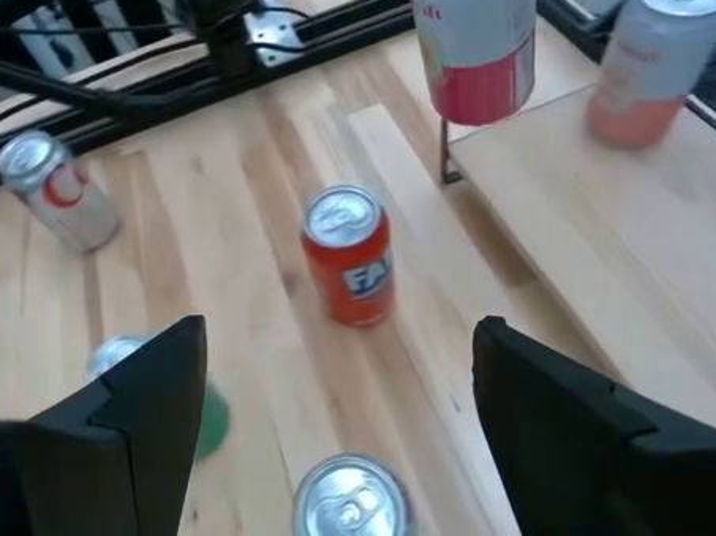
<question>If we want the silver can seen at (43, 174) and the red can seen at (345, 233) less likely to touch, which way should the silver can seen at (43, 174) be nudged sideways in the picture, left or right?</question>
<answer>left</answer>
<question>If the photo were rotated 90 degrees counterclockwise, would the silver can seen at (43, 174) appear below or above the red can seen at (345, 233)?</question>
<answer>below</answer>
